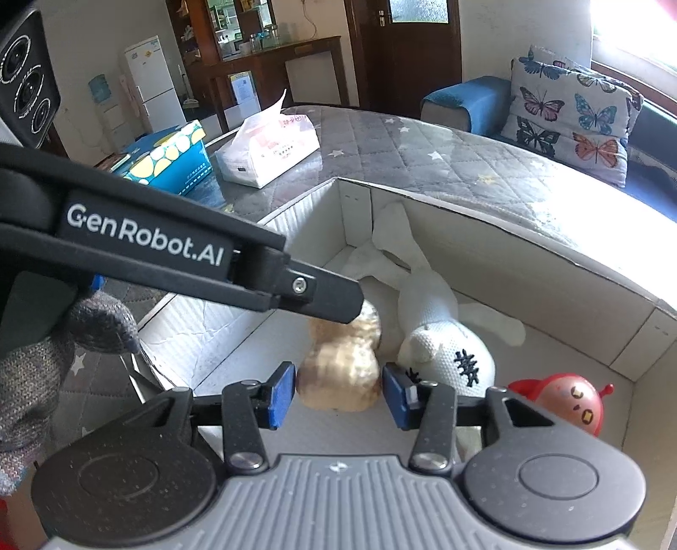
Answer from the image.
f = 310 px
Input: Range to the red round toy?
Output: The red round toy appears at a camera distance of 4.4 in.
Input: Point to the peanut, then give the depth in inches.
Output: (340, 359), 4.9 in
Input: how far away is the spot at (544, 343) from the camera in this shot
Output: The spot at (544, 343) appears at a camera distance of 7.1 in.
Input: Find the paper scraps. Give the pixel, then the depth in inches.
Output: I don't see the paper scraps anywhere in the frame.
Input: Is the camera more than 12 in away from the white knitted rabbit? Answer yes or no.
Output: No
